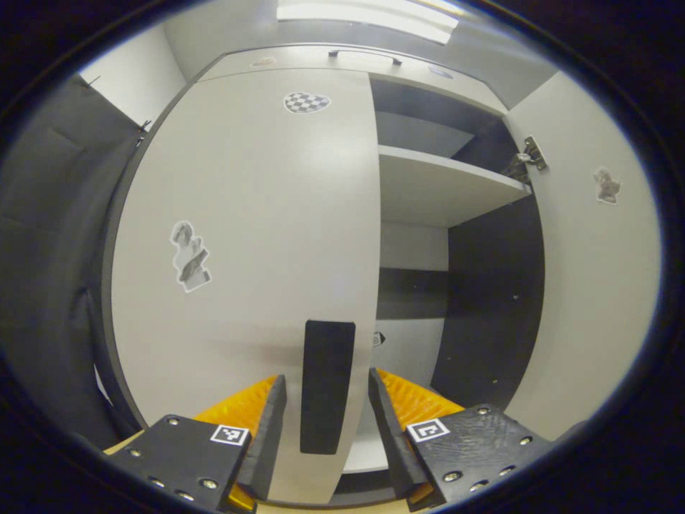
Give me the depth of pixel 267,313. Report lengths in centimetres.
It's roughly 16.5 cm from the lens.
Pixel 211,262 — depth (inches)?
I'd estimate 6.4 in.
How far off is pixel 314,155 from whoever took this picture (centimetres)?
Roughly 18.6 cm.
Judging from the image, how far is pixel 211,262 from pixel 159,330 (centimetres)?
9.3 cm or so.
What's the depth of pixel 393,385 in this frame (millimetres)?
I'd estimate 111 mm.
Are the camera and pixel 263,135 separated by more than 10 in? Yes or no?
no
